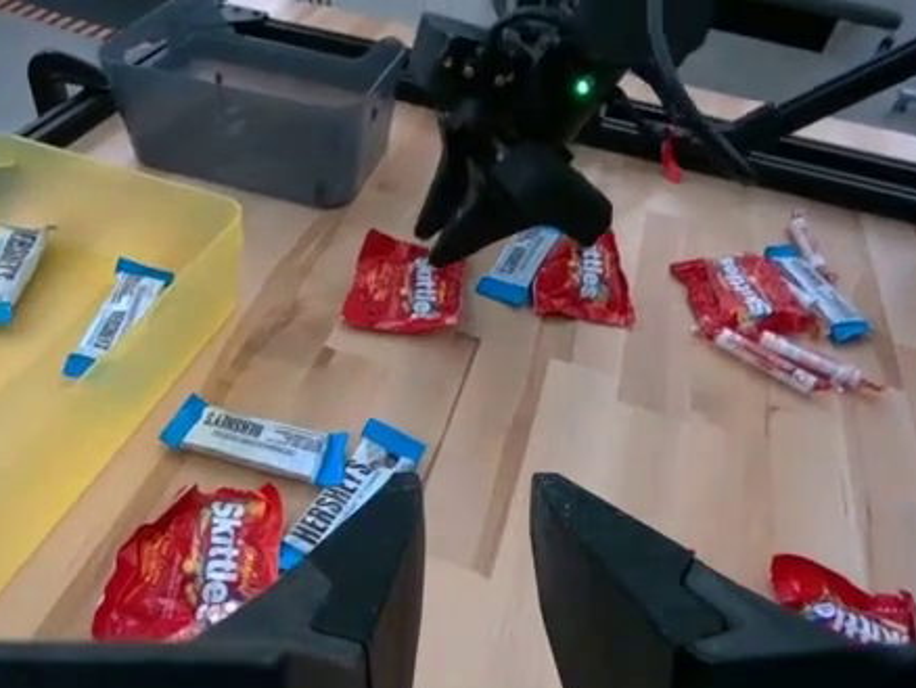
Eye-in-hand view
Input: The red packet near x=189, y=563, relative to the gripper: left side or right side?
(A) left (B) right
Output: A
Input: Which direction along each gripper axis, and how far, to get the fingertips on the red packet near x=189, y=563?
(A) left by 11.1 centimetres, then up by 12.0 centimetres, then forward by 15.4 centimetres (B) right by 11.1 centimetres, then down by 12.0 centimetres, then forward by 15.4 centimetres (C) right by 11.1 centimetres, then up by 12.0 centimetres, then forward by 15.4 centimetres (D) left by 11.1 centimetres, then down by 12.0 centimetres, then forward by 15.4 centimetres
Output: D
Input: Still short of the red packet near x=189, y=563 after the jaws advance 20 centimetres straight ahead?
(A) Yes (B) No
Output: B
